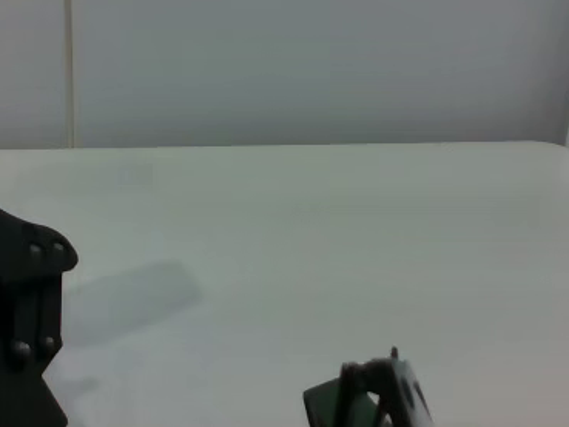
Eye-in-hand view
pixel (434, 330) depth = 19.8 in
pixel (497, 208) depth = 25.7 in
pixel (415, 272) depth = 22.1 in
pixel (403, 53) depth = 28.4 in
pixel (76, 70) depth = 25.6 in
